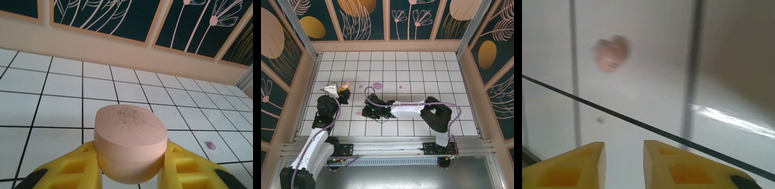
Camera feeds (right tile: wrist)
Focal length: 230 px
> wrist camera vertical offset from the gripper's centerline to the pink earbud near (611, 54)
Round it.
Roughly 1 cm up.
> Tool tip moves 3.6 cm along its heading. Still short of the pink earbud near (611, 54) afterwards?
Yes
